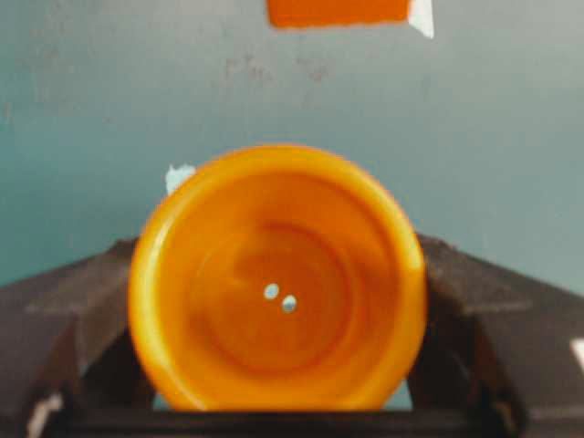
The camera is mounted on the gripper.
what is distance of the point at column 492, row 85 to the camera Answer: Approx. 265 mm
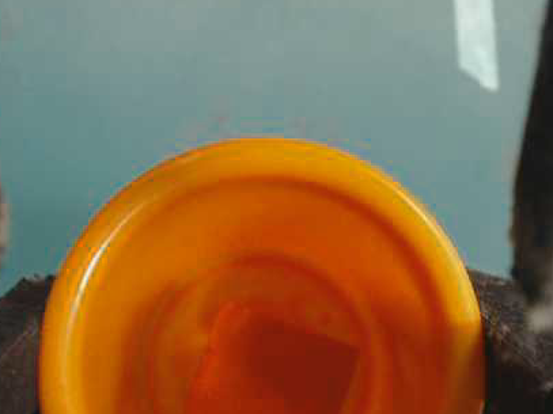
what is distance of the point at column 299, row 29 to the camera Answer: Approx. 274 mm
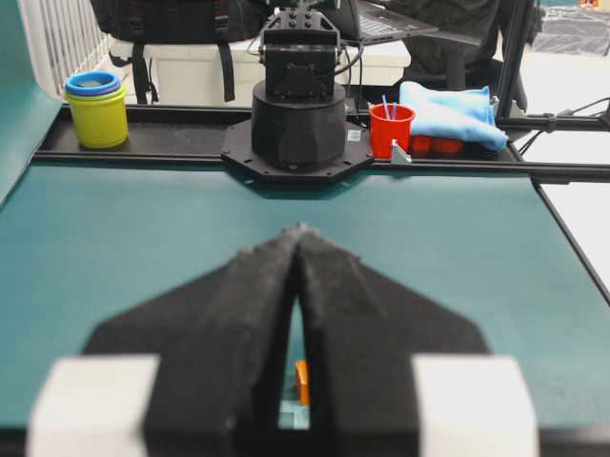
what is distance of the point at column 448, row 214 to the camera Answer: Approx. 729 mm
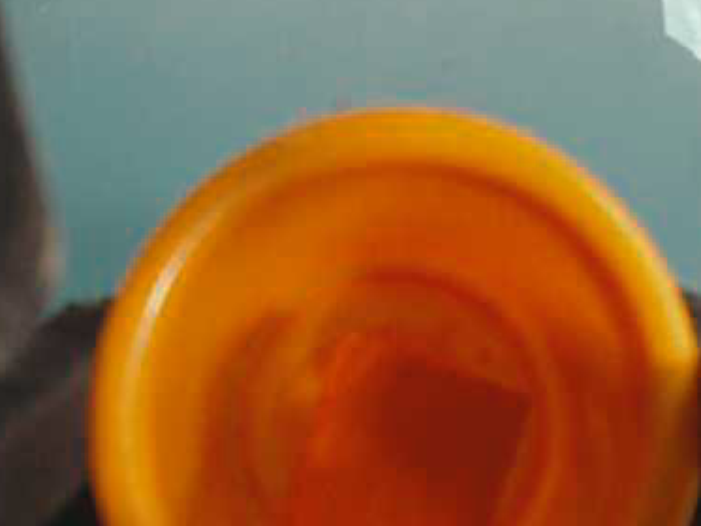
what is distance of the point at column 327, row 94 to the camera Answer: Approx. 273 mm
